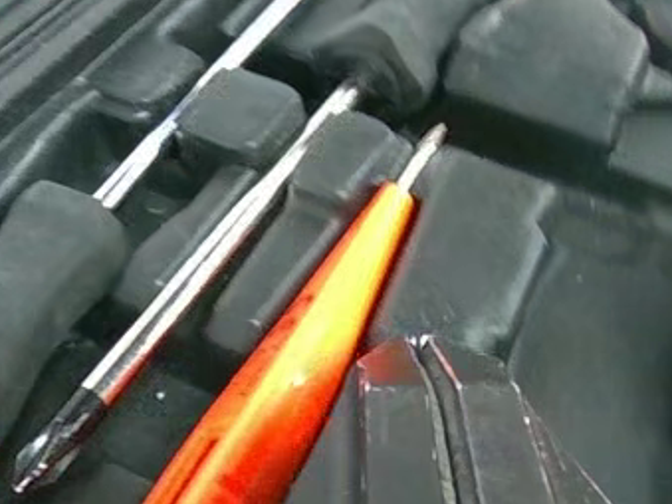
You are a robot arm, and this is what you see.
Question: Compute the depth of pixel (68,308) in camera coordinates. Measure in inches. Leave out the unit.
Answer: 4

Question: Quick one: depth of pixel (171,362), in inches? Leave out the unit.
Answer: 5

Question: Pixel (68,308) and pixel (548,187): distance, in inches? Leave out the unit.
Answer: 3

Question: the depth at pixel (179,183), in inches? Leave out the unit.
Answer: 5

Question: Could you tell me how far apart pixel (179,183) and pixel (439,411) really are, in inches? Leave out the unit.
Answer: 3

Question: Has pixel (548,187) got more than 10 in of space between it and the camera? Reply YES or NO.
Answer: NO

